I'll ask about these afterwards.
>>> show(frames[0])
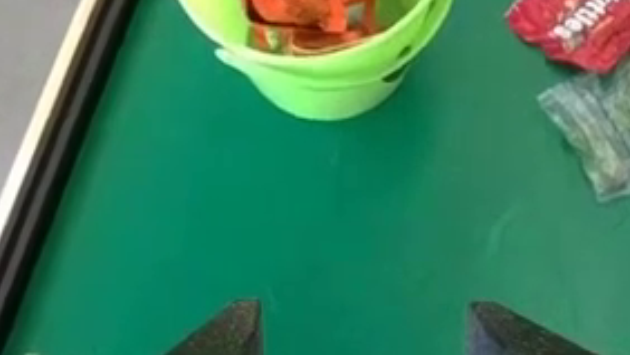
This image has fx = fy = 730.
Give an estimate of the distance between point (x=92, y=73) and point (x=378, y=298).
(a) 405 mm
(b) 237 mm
b
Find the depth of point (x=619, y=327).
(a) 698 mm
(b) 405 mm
b
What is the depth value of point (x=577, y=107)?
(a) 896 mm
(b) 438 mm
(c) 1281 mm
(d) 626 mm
b
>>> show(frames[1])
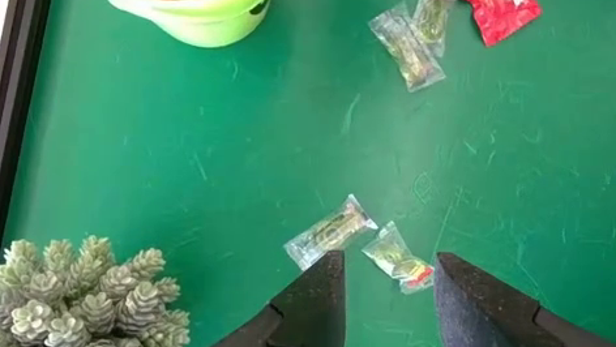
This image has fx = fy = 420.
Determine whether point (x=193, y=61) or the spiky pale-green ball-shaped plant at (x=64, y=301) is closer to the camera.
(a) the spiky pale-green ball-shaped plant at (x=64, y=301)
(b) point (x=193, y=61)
a
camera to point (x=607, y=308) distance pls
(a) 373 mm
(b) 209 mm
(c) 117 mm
a
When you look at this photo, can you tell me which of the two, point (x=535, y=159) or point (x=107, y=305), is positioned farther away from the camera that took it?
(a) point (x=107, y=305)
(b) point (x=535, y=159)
b
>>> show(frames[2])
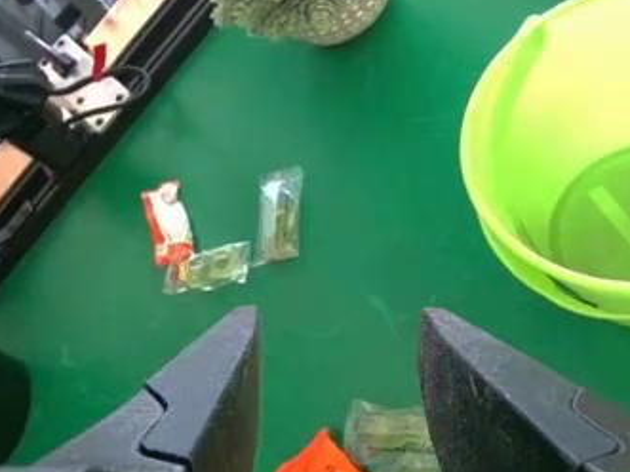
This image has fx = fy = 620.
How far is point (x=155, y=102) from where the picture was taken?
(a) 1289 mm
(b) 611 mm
b
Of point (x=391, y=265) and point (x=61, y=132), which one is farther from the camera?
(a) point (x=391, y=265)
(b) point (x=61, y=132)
b
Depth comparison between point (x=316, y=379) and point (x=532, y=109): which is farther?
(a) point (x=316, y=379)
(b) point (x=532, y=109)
a
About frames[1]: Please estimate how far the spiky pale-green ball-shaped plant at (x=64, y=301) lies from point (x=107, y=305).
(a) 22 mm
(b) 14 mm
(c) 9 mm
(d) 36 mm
d
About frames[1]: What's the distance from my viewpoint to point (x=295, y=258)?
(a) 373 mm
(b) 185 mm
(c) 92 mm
a
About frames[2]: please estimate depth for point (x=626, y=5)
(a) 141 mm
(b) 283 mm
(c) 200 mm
b
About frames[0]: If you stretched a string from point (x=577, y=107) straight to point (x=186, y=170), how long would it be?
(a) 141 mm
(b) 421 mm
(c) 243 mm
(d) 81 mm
c
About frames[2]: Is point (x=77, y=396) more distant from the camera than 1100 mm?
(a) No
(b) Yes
a
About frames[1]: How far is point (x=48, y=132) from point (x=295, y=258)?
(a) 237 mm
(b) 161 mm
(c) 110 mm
a
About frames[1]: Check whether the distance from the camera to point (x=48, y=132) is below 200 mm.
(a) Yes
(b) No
b
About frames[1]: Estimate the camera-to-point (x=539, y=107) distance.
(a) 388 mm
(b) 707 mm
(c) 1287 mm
a
